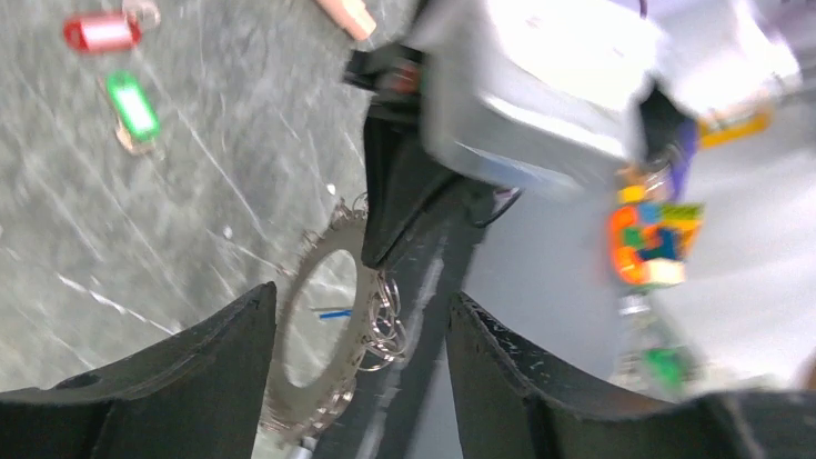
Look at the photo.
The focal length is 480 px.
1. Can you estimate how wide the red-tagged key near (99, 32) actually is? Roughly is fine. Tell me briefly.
I'd put it at 26 mm.
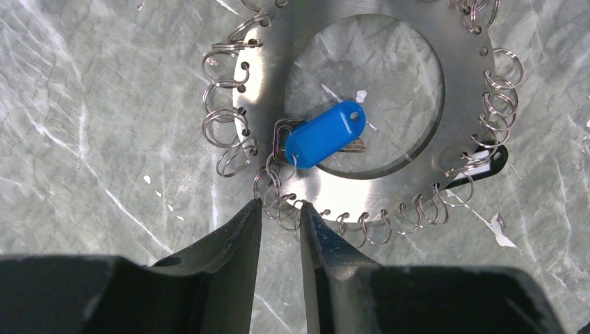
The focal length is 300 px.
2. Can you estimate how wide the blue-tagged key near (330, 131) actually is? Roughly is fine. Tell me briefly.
I'd put it at 21 mm.
